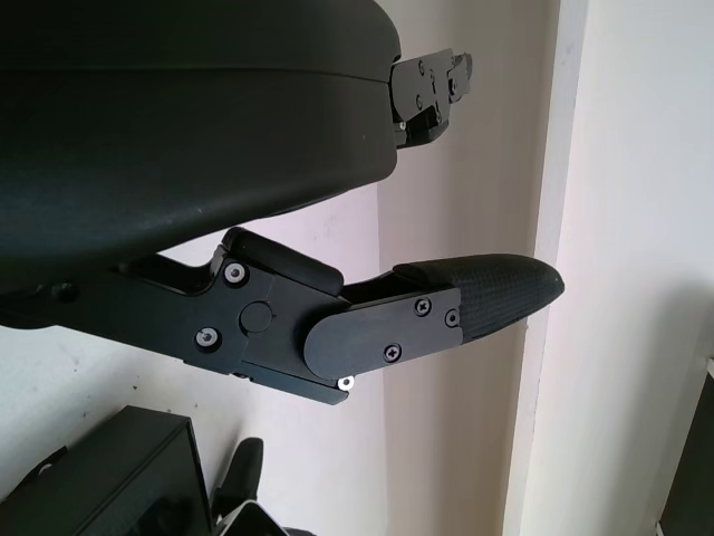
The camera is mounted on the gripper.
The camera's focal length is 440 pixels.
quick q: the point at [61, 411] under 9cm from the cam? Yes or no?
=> no
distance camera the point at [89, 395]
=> 15.0cm
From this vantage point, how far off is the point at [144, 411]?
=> 15.8cm
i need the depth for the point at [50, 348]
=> 13.6cm
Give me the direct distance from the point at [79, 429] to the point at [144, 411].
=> 2.0cm
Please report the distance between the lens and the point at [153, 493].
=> 13.8cm
